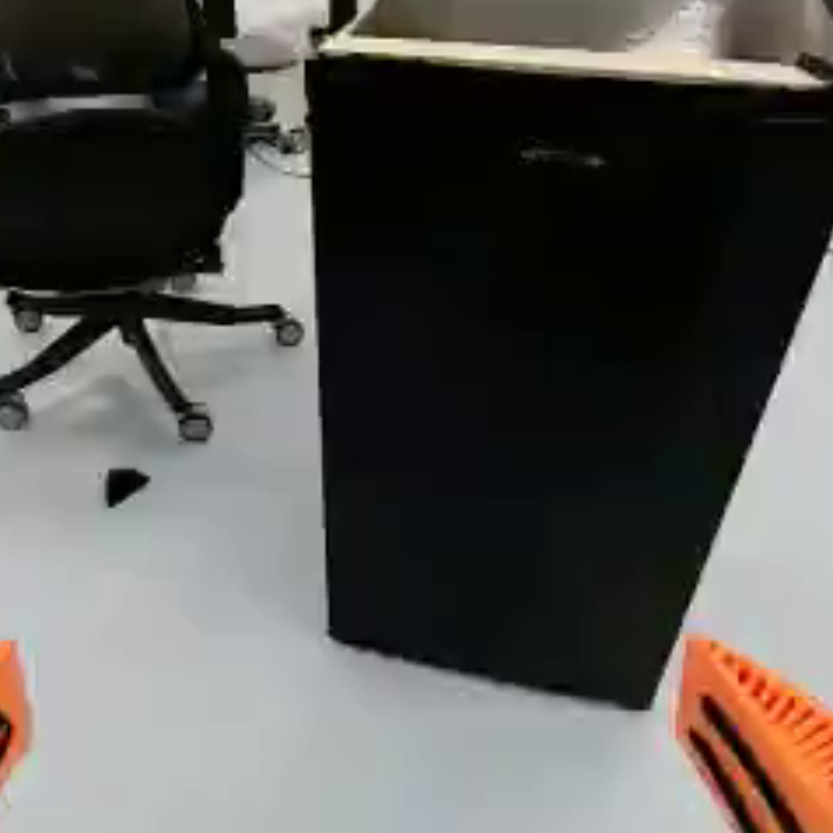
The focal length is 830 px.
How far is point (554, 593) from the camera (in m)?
1.020
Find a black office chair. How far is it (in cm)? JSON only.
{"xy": [64, 99], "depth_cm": 144.7}
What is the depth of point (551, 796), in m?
1.032
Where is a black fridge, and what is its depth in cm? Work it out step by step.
Location: (544, 390)
Edges: (317, 265), (782, 366)
Apparent size = sqrt((782 - 317)^2 + (366 - 265)^2) = 476 px
Physical size: about 44.9 cm
Distance = focal length * physical size / apparent size = 830 * 44.9 / 476 = 78.3 cm
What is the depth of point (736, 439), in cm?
82.3
